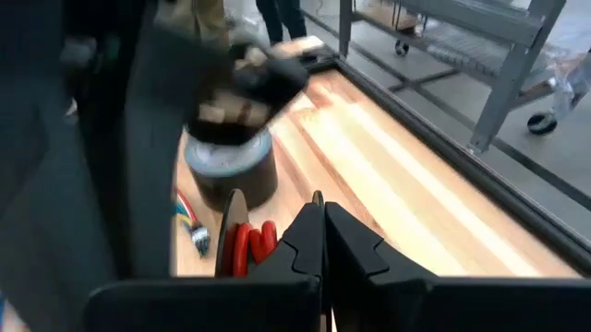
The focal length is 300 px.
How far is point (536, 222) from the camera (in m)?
0.319
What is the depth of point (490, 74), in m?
1.190
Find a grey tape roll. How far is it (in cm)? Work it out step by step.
Pixel: (228, 167)
Edge pixels: (192, 174), (276, 168)
Apparent span = √((276 - 192)² + (174 - 168)²) = 84 px
Physical span ≈ 9.9 cm
Distance from the camera = focal length × physical span / apparent span = 300 × 9.9 / 84 = 35.4 cm
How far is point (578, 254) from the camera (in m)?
0.290
